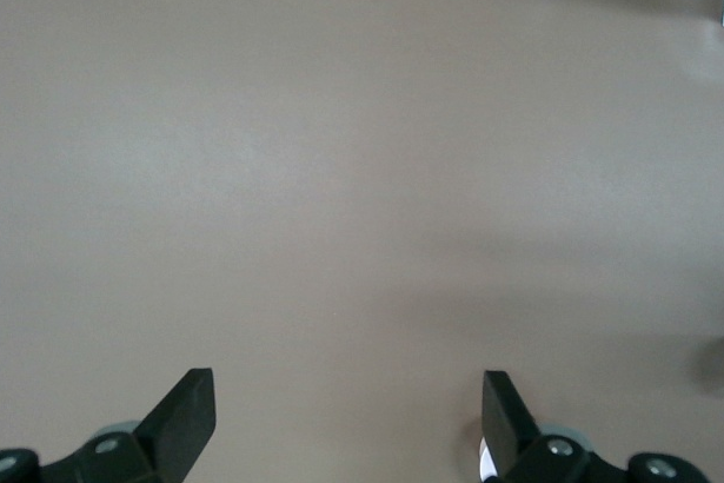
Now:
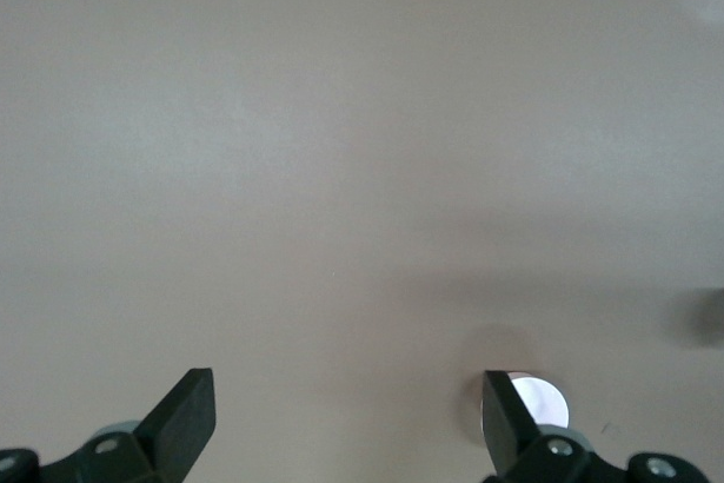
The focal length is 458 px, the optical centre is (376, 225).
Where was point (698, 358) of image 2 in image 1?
[698, 406]
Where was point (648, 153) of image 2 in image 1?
[646, 201]
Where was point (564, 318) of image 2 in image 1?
[563, 363]
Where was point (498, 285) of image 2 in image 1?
[498, 328]
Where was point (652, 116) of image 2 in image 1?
[650, 165]
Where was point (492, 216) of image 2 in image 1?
[493, 259]
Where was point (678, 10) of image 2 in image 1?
[674, 65]
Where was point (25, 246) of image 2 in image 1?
[30, 278]
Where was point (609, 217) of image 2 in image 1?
[608, 263]
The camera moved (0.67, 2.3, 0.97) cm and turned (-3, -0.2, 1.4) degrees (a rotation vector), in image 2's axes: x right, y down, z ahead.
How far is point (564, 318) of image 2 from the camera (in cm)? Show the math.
Same point in image 1: (563, 363)
Lens distortion: small
Without the rotation = (563, 363) rotated by (3, 0.2, -1.4) degrees = (565, 333)
Parallax in y = 333 - 318 = 15 px
Pixels from centre = 333 - 225 = 108 px
Depth = (focal length * move down - pixels from centre * move ahead) / parallax = (458 * 2.3 - 108 * 0.97) / 15 = (1053.4 - 104.76) / 15 = 948.64 / 15 = 63.2 cm
